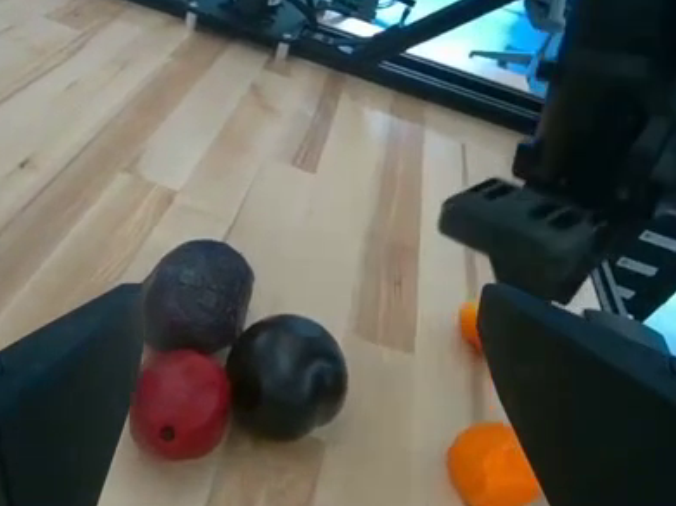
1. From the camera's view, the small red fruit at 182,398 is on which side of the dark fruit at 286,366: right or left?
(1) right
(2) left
2
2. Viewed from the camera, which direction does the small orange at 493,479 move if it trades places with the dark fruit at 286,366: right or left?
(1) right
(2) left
2
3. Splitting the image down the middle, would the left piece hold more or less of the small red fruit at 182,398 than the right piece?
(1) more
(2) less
1
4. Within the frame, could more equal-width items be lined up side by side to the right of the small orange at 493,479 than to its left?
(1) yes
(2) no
2
